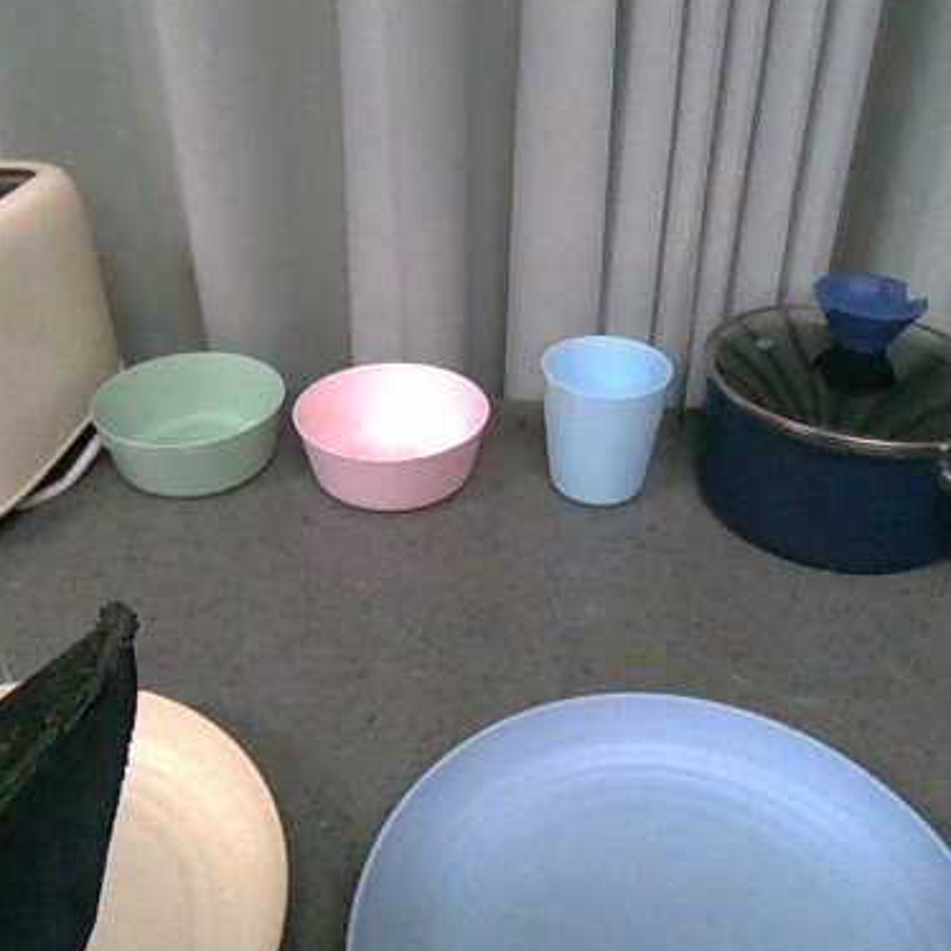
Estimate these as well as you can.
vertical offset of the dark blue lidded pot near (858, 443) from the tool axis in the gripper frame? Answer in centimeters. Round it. Down 19 centimeters
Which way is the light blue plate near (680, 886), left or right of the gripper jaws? Right
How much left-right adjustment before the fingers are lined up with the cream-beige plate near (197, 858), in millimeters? Left 109 millimeters
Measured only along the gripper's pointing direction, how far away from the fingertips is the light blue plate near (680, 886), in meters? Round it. 0.17 meters
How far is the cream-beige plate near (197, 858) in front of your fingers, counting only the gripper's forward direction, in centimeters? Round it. 17 centimeters
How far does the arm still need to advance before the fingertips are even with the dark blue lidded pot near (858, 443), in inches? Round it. 14 inches
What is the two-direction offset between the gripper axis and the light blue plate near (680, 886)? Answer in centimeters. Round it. Right 7 centimeters and down 27 centimeters
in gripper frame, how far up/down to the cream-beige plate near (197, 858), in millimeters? Down 261 millimeters
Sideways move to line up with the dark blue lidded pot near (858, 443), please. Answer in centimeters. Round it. Right 19 centimeters
